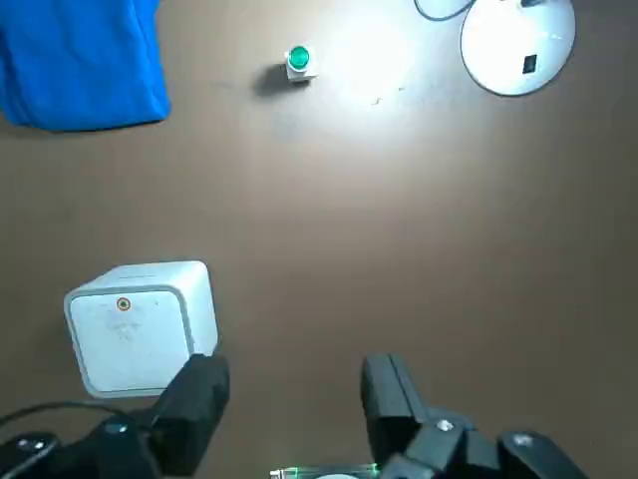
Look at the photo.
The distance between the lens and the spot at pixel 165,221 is 553 millimeters.
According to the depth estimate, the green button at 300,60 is 427 millimeters from the camera.
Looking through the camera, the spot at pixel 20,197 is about 543 millimeters away.
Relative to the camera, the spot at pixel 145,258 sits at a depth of 568 millimeters.
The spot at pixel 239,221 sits 553 millimeters from the camera.
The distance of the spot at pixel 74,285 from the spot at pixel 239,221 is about 276 millimeters.
